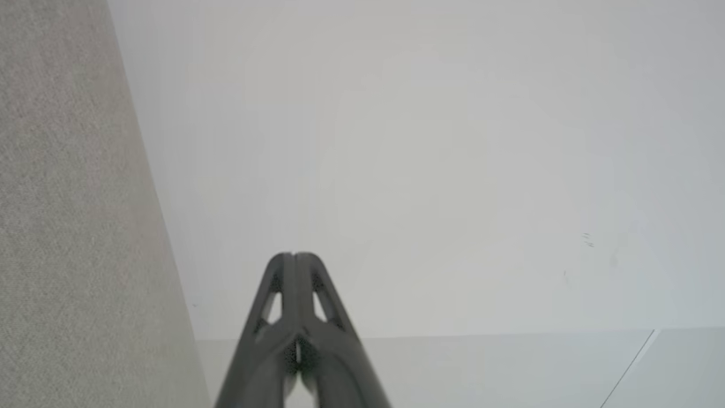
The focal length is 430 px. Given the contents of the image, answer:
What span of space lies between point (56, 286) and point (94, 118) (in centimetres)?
12.0

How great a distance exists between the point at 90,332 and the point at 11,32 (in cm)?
18.3

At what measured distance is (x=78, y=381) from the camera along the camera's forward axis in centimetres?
23.8

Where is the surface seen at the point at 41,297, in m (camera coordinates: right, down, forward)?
(-0.169, 0.050, 0.204)

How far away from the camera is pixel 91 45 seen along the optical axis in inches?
10.90

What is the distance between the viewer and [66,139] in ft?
0.77

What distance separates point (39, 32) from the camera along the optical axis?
213mm

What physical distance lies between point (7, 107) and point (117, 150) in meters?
0.13

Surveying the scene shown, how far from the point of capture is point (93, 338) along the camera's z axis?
257mm

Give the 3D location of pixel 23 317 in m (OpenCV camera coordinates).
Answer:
(-0.167, 0.057, 0.190)

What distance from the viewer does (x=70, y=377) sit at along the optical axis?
230 millimetres

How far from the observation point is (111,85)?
311 millimetres

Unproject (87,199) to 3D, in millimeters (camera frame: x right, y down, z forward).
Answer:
(-179, -3, 258)

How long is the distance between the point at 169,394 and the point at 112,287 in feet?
0.60

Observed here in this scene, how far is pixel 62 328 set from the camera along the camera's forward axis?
0.730 feet

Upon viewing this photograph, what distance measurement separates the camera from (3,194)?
0.583ft
